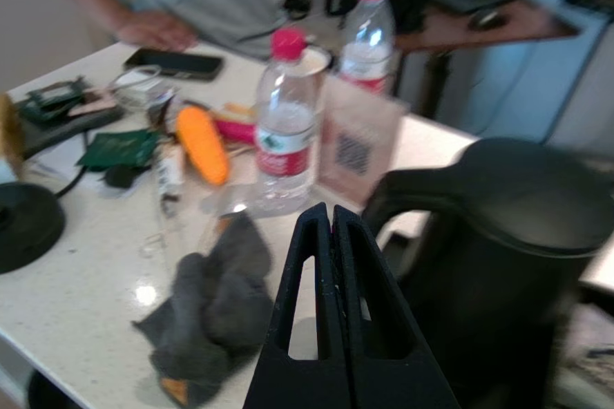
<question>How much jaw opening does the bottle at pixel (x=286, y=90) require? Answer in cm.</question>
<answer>approx. 6.2cm</answer>
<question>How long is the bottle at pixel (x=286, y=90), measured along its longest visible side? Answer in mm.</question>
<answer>approx. 208mm</answer>
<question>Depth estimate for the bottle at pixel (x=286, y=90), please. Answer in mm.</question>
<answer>approx. 447mm</answer>
